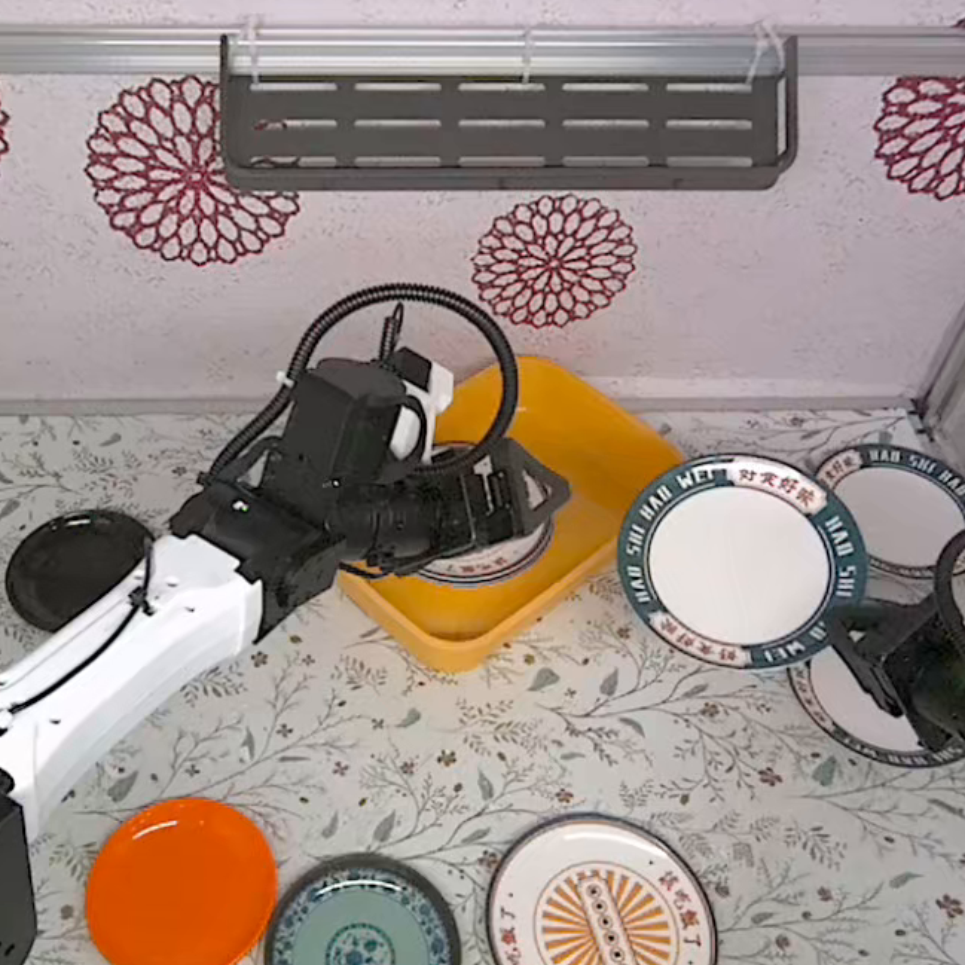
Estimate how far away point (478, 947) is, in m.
0.86
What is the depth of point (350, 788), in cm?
95.4
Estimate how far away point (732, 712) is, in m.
1.00
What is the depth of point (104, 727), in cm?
52.2
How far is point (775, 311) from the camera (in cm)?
120.8
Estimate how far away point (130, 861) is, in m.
0.90
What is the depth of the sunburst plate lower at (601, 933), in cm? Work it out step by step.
Physical size: about 18.0 cm
Opposite edges: (485, 933), (717, 933)
Size in the image = 717 - 485 = 232 px
Focal length: about 1110 px
Depth = focal length * physical size / size in the image = 1110 * 18.0 / 232 = 86.1 cm
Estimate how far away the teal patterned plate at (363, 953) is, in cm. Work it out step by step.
Physical size: about 15.1 cm
Opposite edges: (265, 953), (461, 953)
Size in the image = 461 - 265 = 196 px
Depth = focal length * physical size / size in the image = 1110 * 15.1 / 196 = 85.5 cm
